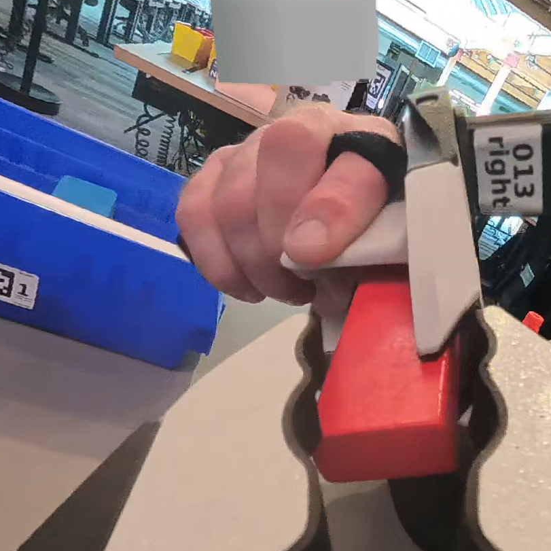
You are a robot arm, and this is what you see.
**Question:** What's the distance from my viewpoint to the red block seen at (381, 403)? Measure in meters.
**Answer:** Roughly 0.108 meters from the viewpoint.

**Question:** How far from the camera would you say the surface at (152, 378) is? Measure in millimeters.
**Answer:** It's about 464 millimeters away.

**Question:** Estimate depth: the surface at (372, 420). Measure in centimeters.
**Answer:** It's about 10.5 centimeters away.

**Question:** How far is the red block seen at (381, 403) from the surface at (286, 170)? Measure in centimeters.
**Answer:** The distance is about 10.8 centimeters.

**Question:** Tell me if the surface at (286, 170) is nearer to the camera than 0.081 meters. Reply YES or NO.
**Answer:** NO

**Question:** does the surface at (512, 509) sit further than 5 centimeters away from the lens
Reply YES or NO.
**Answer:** YES

